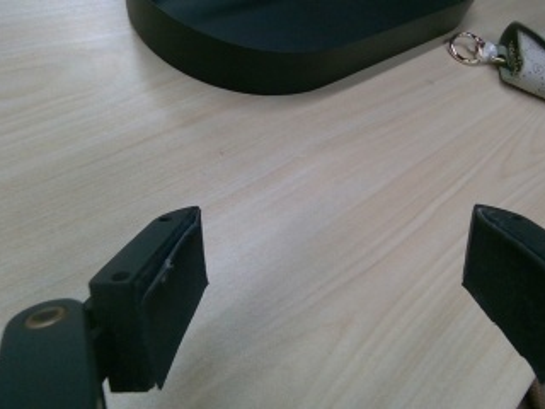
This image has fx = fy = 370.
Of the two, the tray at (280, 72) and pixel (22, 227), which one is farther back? tray at (280, 72)
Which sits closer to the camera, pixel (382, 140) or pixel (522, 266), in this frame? pixel (522, 266)
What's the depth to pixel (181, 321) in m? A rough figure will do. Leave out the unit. 0.09
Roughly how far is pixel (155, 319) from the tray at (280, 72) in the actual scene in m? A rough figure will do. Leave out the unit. 0.16
